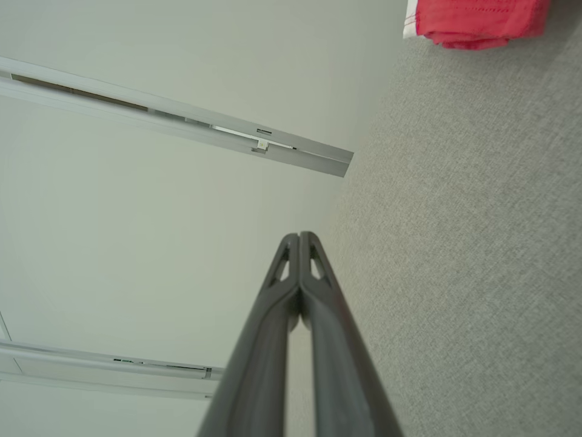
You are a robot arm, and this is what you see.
* **point 459,357–point 370,158 distance (mm):** 240
* **measured depth of point 487,302 (mm):** 169
* **point 370,158 depth estimate (mm):** 362
* **distance point 469,130 to point 106,363 (mm):** 1478
* **more distant: point 270,121 or point 459,357:** point 270,121
